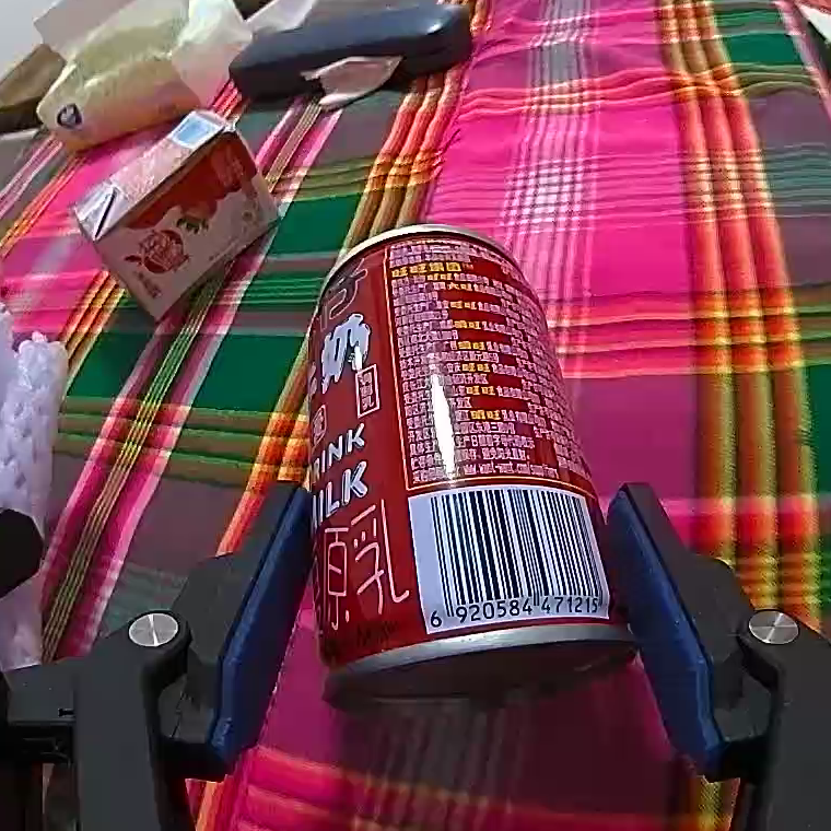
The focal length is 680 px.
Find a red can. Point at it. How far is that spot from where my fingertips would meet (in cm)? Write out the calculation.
Where the fingertips would meet: at (457, 520), depth ≈ 12.9 cm
Red can: at (459, 575), depth ≈ 8.5 cm
Forward = object depth − fingertip depth = 8.5 − 12.9 = -4.4 cm
Right of the fingertips ≈ 0.0 cm
Down from the fingertips ≈ -0.5 cm
Distance = √(forward² + right² + down²) = √((-4.4)² + 0.0² + (-0.5)²) = 4.4 cm
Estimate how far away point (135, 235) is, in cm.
23.2
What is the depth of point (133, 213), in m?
0.228
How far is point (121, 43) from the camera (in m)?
0.379
